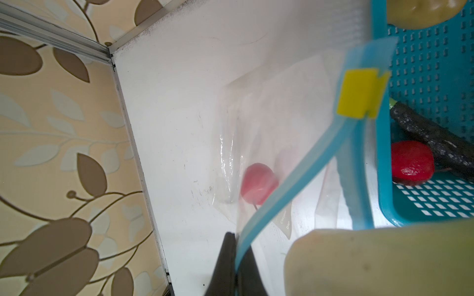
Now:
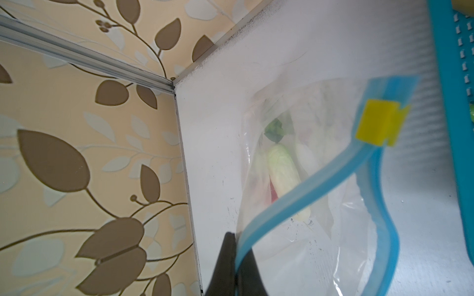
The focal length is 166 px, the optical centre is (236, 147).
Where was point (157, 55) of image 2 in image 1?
[83, 10]
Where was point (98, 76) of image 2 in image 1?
out of view
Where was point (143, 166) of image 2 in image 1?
[79, 155]
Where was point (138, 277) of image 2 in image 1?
[91, 279]
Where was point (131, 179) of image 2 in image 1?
[65, 173]
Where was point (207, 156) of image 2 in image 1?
[163, 139]
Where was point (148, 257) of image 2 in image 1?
[101, 256]
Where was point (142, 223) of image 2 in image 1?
[88, 221]
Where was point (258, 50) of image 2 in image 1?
[217, 24]
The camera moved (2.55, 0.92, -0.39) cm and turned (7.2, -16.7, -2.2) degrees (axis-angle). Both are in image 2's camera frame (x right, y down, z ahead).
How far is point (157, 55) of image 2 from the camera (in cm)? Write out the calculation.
Match in image 1: (83, 10)
Lens distortion: small, but non-square pixels can throw off triangulation
Depth: about 50.2 cm
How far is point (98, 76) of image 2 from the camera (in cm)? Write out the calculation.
Match in image 1: out of view, so can't triangulate
Depth: about 42.9 cm
